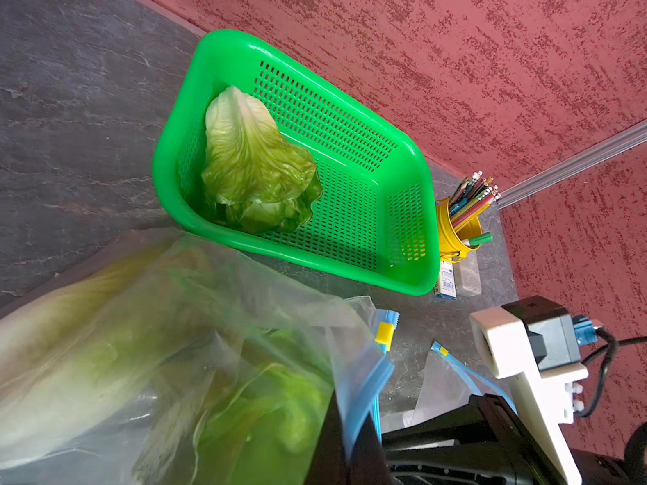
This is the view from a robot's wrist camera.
The small box near column 445, row 288 would end up on which side, right or left, if the picture were turned through 180°?
Answer: left
If air were blown at the small box near column 445, row 288 from the outside inward toward the photo's middle, which way would the small box near column 445, row 288 be pushed, left or right?
Answer: left
